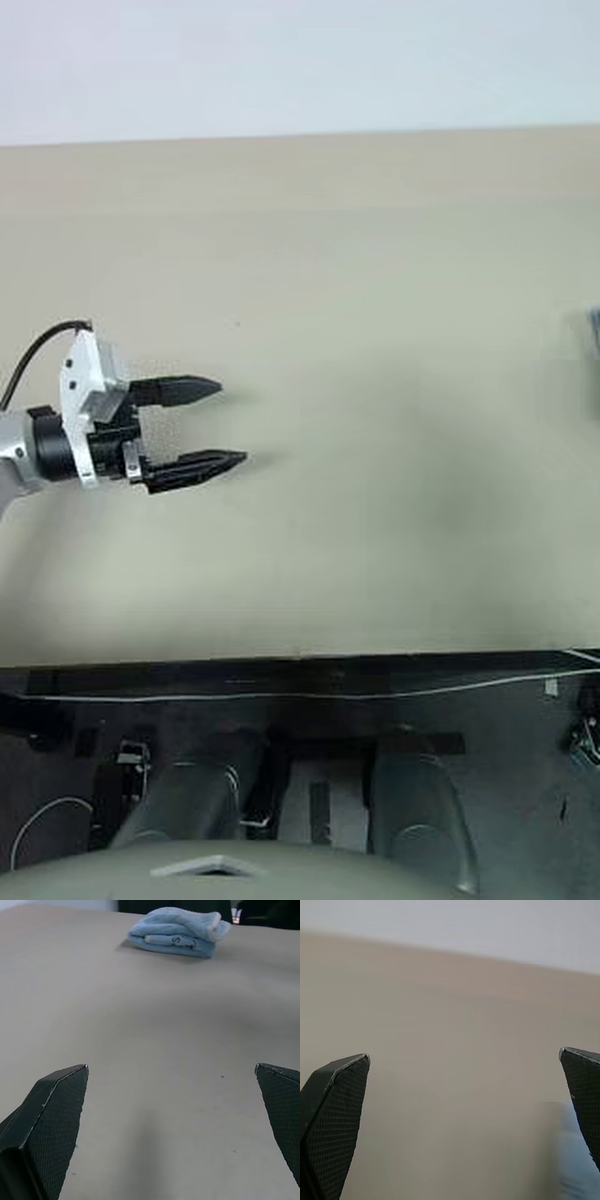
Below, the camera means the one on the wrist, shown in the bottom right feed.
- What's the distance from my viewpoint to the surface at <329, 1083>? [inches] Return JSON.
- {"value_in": 2.8}
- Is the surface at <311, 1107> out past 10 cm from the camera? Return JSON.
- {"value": false}
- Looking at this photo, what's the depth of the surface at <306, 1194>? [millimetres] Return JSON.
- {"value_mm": 62}
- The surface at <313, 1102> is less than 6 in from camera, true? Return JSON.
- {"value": true}
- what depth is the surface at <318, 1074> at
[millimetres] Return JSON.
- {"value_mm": 73}
